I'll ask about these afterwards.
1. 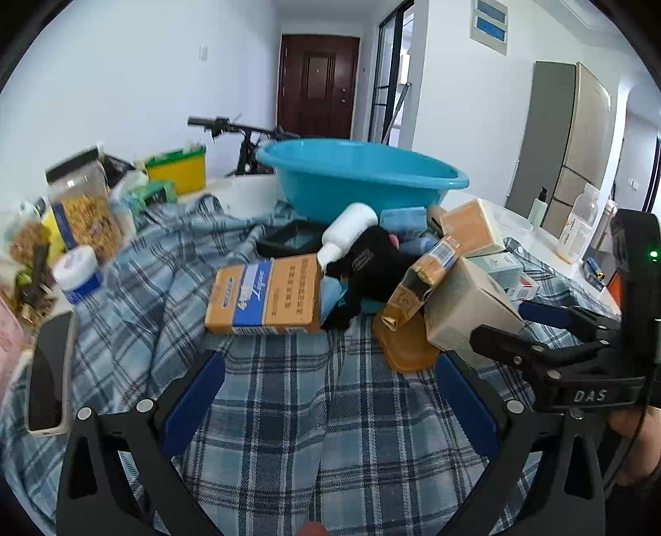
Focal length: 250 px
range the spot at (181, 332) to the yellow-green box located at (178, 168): 41.0cm
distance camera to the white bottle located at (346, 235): 24.0cm
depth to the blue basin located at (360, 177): 24.9cm
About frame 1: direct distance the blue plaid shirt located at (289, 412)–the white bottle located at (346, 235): 16.4cm
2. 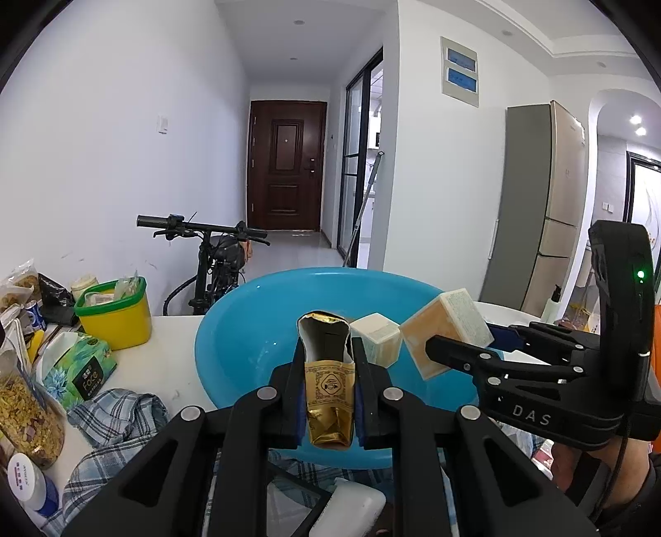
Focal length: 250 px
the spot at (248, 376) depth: 27.4cm
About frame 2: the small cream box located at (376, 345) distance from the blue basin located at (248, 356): 16.3cm
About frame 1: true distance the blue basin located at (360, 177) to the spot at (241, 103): 213.3cm
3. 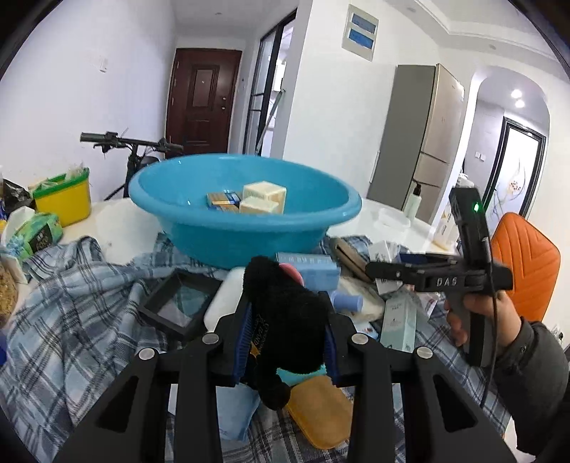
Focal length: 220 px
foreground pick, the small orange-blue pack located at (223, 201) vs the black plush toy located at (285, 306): the black plush toy
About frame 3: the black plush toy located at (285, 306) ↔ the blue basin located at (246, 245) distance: 13.0cm
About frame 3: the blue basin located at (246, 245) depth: 22.3cm
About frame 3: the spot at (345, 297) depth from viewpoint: 18.1cm
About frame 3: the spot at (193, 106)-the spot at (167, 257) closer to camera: the spot at (167, 257)
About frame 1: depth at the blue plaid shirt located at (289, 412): 15.3cm
